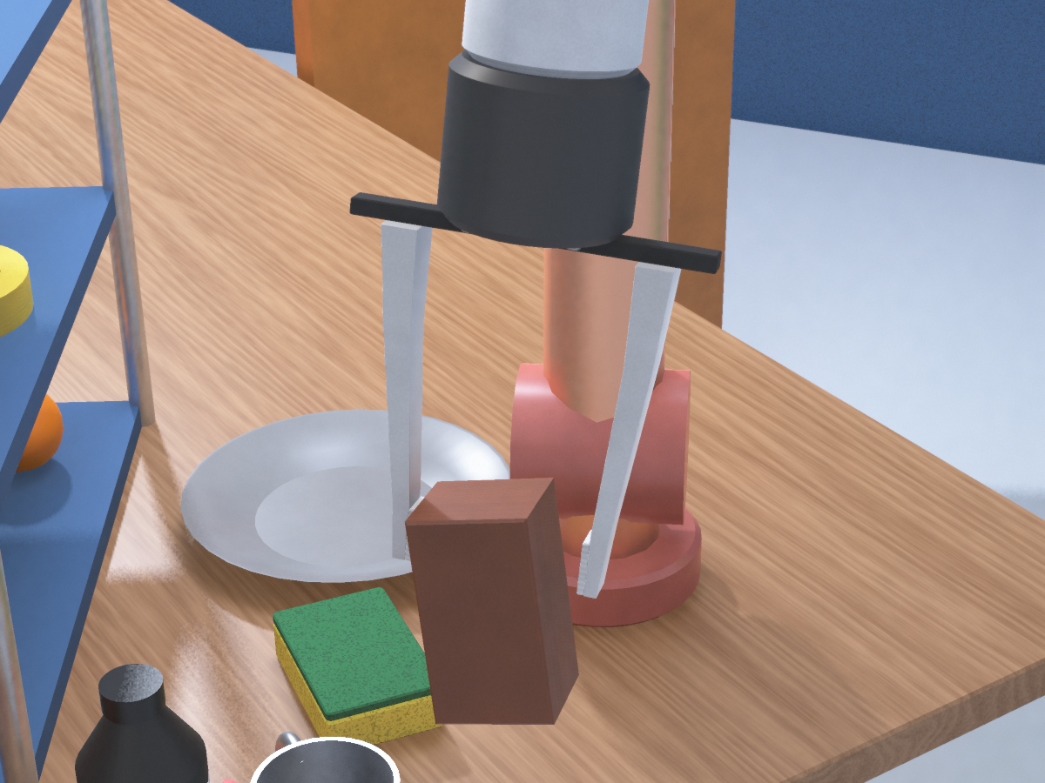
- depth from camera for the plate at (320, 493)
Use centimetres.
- Looking through the camera, the plate at (320, 493) is about 134.1 cm away.
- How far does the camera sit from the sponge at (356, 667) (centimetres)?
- In camera coordinates, the sponge at (356, 667) has a depth of 112.0 cm.
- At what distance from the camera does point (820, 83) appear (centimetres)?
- The estimated depth of point (820, 83) from the camera is 387.7 cm.
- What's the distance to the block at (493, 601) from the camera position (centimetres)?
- The block at (493, 601) sits 65.6 cm from the camera.
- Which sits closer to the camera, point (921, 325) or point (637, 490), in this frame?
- Looking at point (921, 325) and point (637, 490), the camera sits closer to point (637, 490).
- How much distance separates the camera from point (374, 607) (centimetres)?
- In camera coordinates, point (374, 607) has a depth of 117.3 cm.
